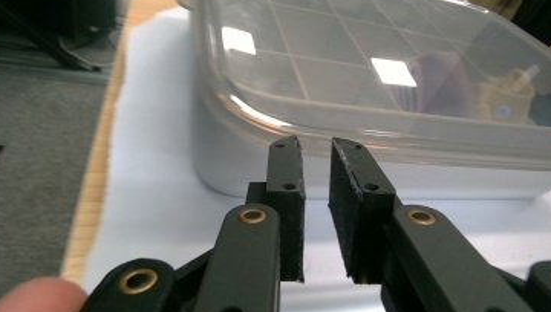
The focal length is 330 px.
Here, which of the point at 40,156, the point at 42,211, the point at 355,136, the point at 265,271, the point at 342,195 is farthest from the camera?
the point at 40,156

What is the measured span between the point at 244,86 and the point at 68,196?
0.931 m

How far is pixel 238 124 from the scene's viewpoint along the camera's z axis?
128mm

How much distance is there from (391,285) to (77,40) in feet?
4.993

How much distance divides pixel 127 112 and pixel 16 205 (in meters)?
0.831

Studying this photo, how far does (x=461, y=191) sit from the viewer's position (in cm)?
23.1

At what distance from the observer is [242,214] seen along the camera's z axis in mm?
72

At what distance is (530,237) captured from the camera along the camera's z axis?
23.8cm

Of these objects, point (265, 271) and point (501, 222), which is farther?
point (501, 222)

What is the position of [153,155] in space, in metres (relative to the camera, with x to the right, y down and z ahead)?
(-0.075, 0.000, 0.205)

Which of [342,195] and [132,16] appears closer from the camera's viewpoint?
[342,195]

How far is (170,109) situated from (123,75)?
6.7cm

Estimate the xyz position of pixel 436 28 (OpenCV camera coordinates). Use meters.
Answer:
(0.173, -0.137, 0.353)

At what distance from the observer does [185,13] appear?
1.126 feet

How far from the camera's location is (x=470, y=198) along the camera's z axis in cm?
24.2

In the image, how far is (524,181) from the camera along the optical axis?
23.0 centimetres

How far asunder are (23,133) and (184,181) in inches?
41.30

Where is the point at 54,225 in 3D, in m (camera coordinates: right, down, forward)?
(-0.545, 0.172, 0.821)

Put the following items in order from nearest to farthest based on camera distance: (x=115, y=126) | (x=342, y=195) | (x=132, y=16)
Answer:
1. (x=342, y=195)
2. (x=115, y=126)
3. (x=132, y=16)

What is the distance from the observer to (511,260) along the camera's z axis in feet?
0.718

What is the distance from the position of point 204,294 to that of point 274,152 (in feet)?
0.173

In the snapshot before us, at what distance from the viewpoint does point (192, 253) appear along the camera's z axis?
168 millimetres

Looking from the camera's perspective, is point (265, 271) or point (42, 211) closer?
point (265, 271)
